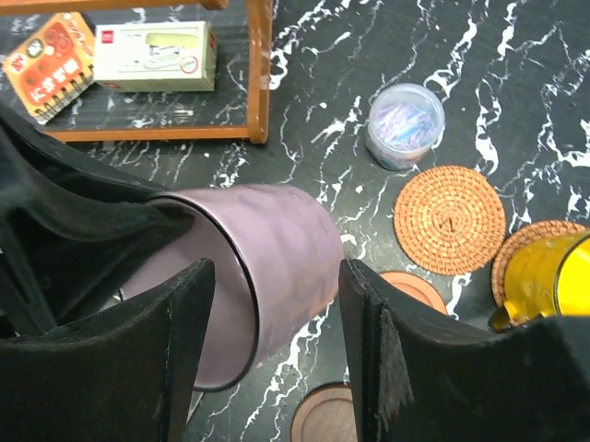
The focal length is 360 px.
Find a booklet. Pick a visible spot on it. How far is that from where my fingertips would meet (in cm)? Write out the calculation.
Where the fingertips would meet: at (275, 265), depth ~ 14.9 cm
Booklet: at (51, 63), depth ~ 37.5 cm
Forward = object depth - fingertip depth = 37.5 - 14.9 = 22.6 cm
Right of the fingertips ~ -24.7 cm
Down from the fingertips ~ -18.6 cm
Straight-line distance = sqrt(forward**2 + right**2 + down**2) = sqrt(22.6**2 + (-24.7)**2 + (-18.6)**2) = 38.3 cm
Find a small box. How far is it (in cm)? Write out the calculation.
Position in the image: (155, 55)
Edges: (94, 58), (216, 55)
Size in pixels = sqrt((216 - 94)**2 + (58 - 55)**2) = 122 px
Actual size ~ 11.6 cm
Depth = focal length * actual size / size in pixels = 360 * 11.6 / 122 = 34.2 cm
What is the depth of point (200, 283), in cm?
12.3
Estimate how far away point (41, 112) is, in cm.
37.7
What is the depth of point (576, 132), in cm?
32.3
